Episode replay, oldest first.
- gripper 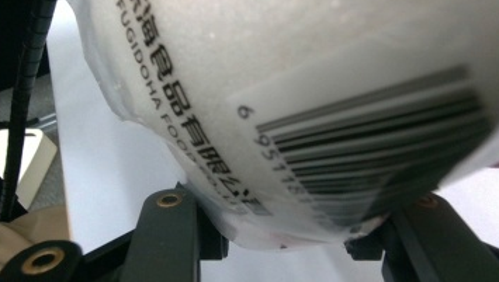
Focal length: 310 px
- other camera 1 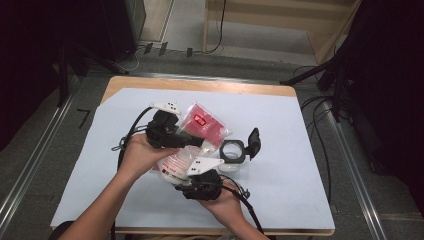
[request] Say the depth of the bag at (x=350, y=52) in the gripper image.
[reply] That's 0.037 m.
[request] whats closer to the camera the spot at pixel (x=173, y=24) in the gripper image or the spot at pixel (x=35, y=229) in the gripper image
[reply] The spot at pixel (x=173, y=24) in the gripper image.
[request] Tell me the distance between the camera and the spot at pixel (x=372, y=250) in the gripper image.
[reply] 0.078 m or so.
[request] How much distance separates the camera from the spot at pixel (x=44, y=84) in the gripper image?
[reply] It's 1.275 m away.
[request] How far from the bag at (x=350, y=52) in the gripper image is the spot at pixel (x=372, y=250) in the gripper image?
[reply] Around 0.060 m.
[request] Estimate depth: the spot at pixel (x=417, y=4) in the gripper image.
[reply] Depth: 0.033 m.
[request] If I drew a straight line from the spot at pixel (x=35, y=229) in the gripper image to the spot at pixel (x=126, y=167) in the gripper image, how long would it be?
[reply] Around 0.123 m, point to point.
